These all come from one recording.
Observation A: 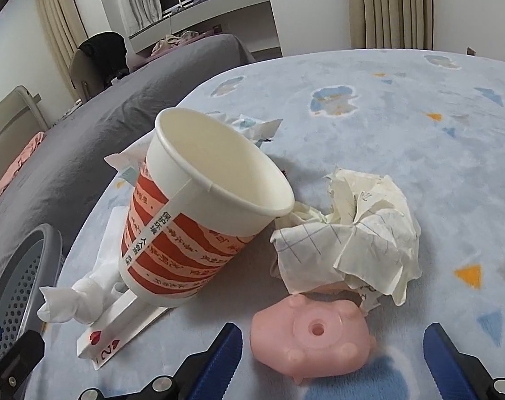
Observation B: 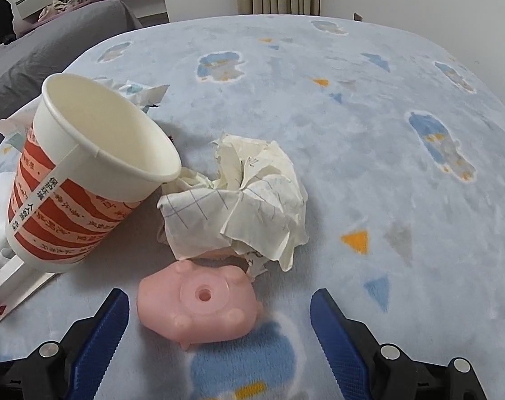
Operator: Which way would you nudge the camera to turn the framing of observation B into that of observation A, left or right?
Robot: Left
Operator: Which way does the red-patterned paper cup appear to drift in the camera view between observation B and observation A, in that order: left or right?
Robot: Right
